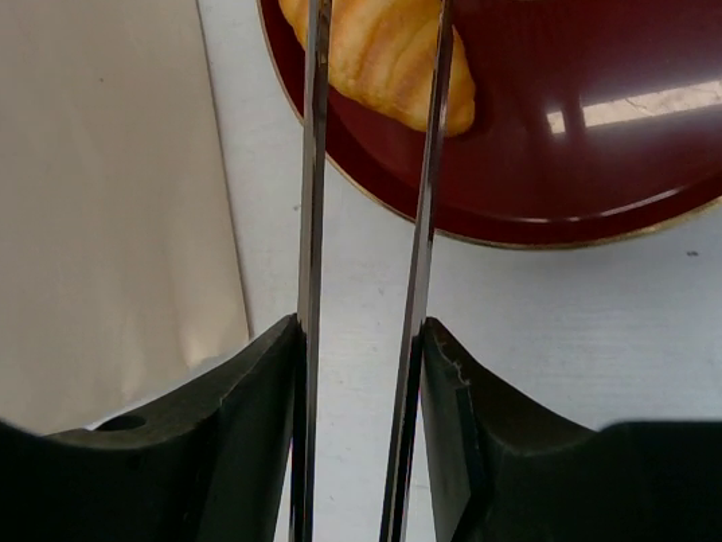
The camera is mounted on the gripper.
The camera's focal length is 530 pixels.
Compute the depth of the surface at (x=504, y=98) in camera coordinates. Tell me briefly.
Answer: About 25.7 cm from the camera.
Estimate depth: the surface at (x=221, y=305). Answer in a sentence.
Answer: It's 35.8 cm away.
Would you say the surface at (x=270, y=7) lies more than 20 cm from where the camera is?
Answer: Yes.
Compute the depth of the surface at (x=59, y=194) in camera coordinates. Tell me briefly.
Answer: About 27.0 cm from the camera.
Can you tell how far the surface at (x=632, y=388) is from the camera? Answer in a sentence.
Answer: The camera is 25.5 cm from the surface at (x=632, y=388).
what depth is the surface at (x=461, y=210) at
Tell me briefly.
Answer: Close to 27.6 cm.
Work out how far the surface at (x=461, y=210) is from the surface at (x=0, y=88). Tell me briefly.
Answer: Looks like 22.8 cm.
